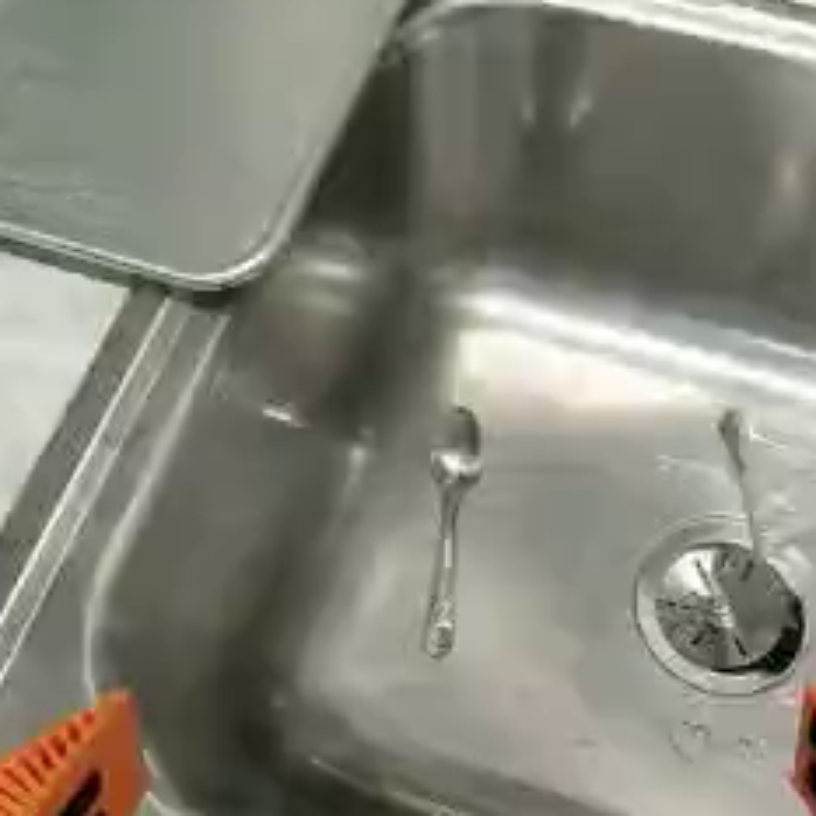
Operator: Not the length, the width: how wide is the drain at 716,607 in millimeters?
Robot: 108
